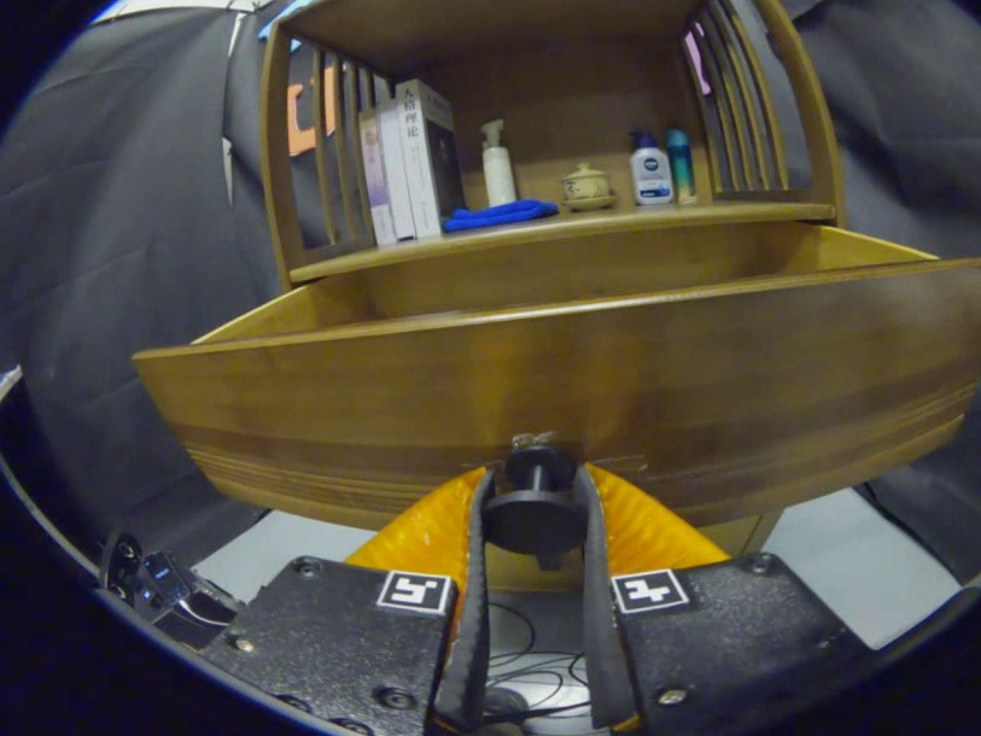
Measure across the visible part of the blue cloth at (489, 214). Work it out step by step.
True size ≈ 17.2 cm
Edges: (447, 221), (557, 205)
Apparent size = √((557 − 447)² + (221 − 205)²) = 111 px
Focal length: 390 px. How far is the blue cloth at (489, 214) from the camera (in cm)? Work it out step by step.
Distance from the camera = focal length × true size / apparent size = 390 × 17.2 / 111 = 60.4 cm
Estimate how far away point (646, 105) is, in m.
0.597
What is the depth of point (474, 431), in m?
0.148
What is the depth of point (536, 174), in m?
0.670
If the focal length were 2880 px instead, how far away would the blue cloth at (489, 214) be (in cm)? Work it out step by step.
Distance from the camera = focal length × true size / apparent size = 2880 × 17.2 / 111 = 446.3 cm
